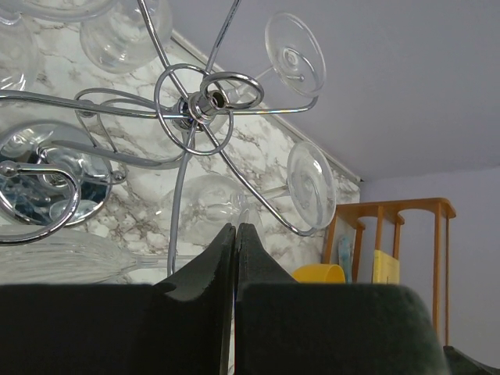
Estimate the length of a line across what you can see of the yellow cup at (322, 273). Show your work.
Physical size ≈ 9.9 cm
Edge pixels: (294, 272), (344, 274)
Size in the image = √((344 − 294)² + (274 − 272)²) = 50 px
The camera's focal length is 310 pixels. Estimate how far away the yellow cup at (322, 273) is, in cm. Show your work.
Distance from the camera = focal length × physical size / size in the image = 310 × 9.9 / 50 = 61.4 cm
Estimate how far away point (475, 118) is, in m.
0.670
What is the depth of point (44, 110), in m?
0.402
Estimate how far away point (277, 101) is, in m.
0.732
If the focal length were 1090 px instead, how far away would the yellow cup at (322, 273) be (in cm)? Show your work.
Distance from the camera = focal length × physical size / size in the image = 1090 × 9.9 / 50 = 215.8 cm
